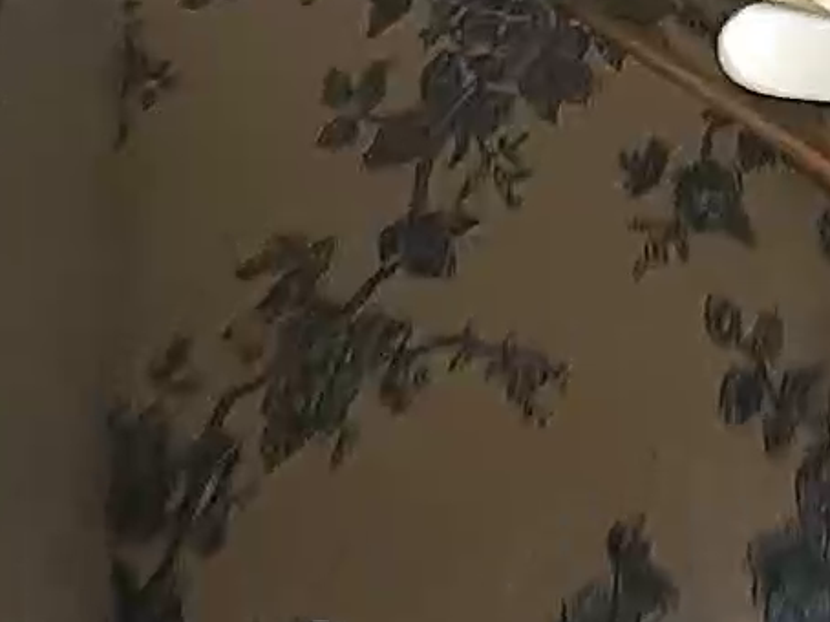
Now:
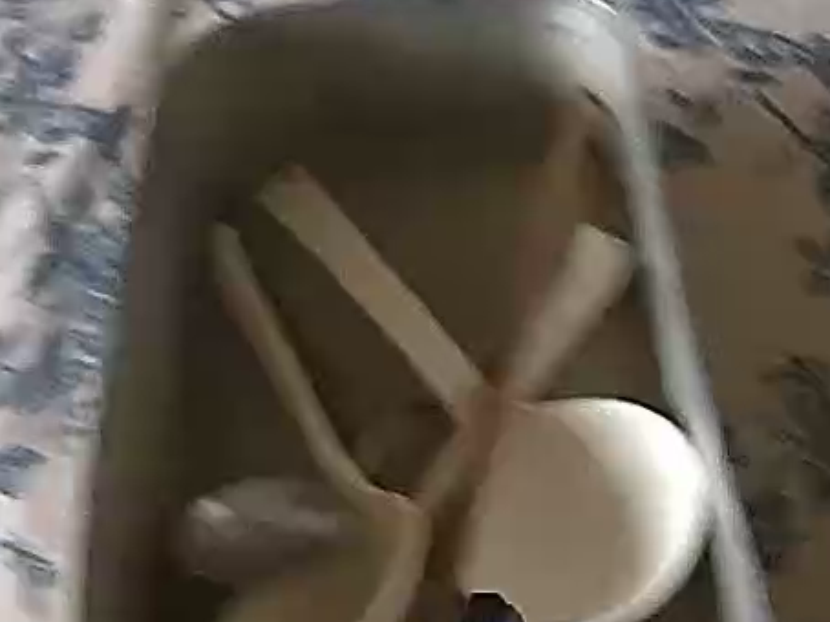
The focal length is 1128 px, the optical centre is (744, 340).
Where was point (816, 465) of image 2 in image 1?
[283, 394]
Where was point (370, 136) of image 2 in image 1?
out of view
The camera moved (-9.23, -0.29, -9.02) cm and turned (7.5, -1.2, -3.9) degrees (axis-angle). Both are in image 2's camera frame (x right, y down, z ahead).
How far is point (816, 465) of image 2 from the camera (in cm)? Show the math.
Same point in image 1: (283, 394)
Lens distortion: too large to triangulate
Estimated depth: about 26.8 cm
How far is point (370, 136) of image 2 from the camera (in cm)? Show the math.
Same point in image 1: out of view, so can't triangulate
Estimated depth: about 30.4 cm
